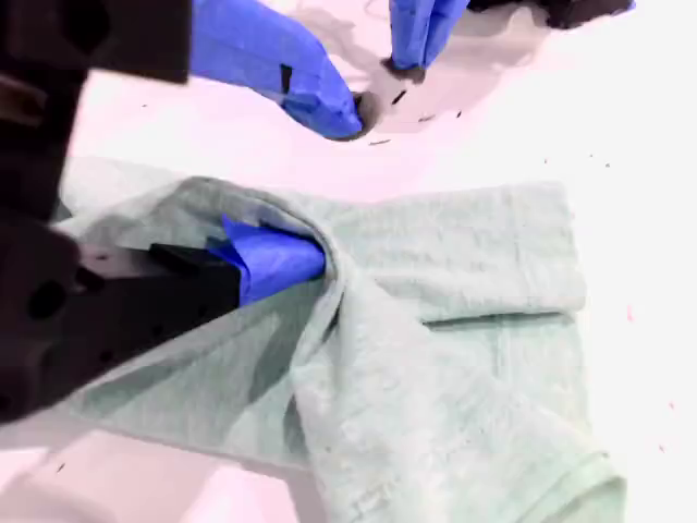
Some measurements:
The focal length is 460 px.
The spot at pixel (136, 494): less than 19 centimeters from camera? True or false? -> True
Which one is deeper in the image, the spot at pixel (613, 392) or the spot at pixel (94, 135)? -> spot at pixel (94, 135)
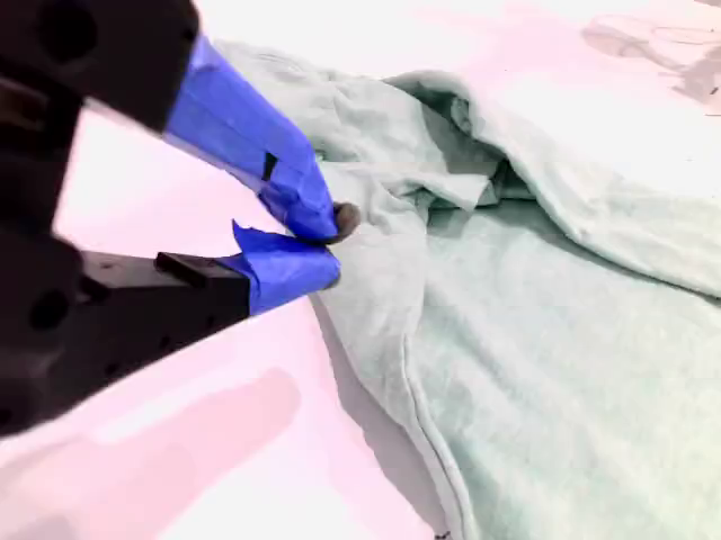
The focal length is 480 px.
The spot at pixel (629, 390): less than 9 centimeters from camera? True or false? -> False
Which one is deeper in the image, the spot at pixel (55, 495) or the spot at pixel (652, 313)? -> spot at pixel (652, 313)
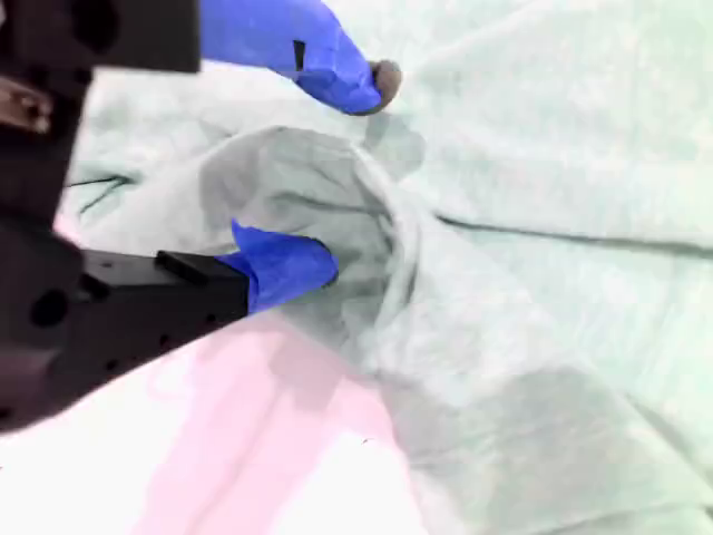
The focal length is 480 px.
The spot at pixel (189, 514): less than 50 centimeters from camera? True or false? -> True
